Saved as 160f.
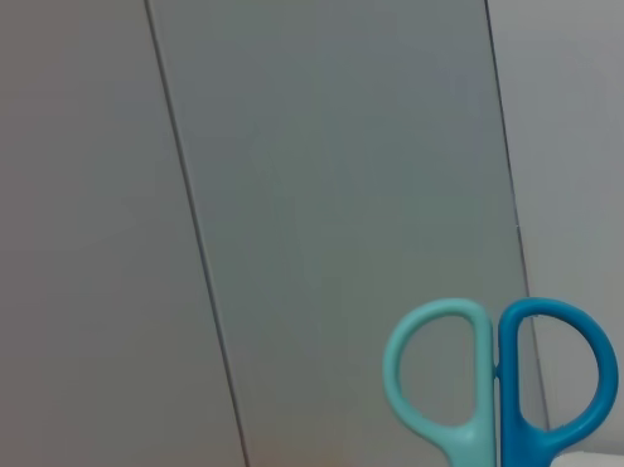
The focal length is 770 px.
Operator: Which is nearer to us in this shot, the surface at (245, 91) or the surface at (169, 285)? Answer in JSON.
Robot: {"result": "surface at (169, 285)"}
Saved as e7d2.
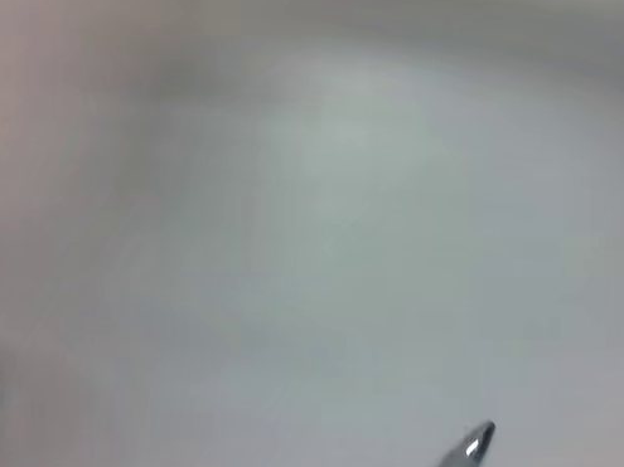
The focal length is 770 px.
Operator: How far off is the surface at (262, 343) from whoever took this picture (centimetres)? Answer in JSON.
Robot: {"result_cm": 27.5}
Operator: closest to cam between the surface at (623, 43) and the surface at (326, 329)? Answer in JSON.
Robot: {"result": "surface at (326, 329)"}
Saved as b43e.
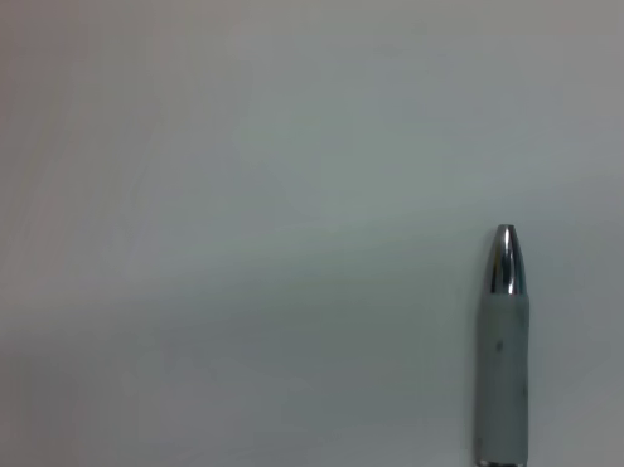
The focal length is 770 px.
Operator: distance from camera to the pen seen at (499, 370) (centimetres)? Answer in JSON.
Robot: {"result_cm": 18.0}
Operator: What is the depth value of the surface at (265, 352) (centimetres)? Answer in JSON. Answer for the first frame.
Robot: {"result_cm": 41.8}
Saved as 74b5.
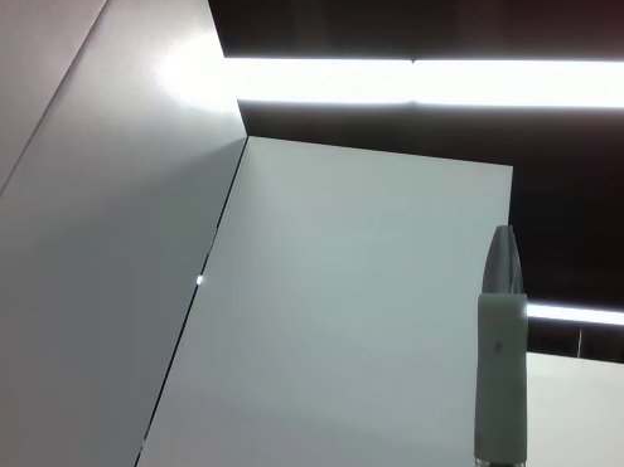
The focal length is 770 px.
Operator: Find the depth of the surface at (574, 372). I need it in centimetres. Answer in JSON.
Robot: {"result_cm": 324.6}
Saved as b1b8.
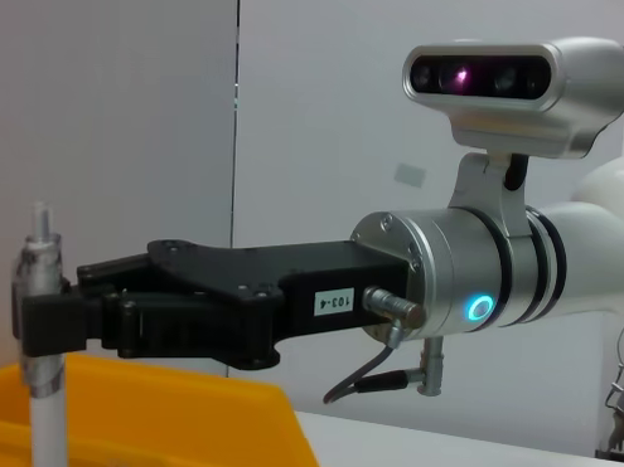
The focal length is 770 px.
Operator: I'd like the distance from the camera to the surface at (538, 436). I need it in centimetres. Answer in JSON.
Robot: {"result_cm": 79.4}
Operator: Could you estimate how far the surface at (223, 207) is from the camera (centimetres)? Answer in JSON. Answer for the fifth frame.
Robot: {"result_cm": 84.8}
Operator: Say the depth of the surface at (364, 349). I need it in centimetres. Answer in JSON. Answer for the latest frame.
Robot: {"result_cm": 83.7}
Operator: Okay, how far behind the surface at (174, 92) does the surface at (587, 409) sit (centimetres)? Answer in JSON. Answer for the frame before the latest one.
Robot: {"result_cm": 220.7}
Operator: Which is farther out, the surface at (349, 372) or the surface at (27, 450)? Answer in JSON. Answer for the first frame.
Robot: {"result": "surface at (349, 372)"}
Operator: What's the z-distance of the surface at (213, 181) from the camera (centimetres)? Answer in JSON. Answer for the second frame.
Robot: {"result_cm": 30.2}
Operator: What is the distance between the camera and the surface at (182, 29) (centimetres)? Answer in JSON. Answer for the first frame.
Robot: {"result_cm": 39.1}
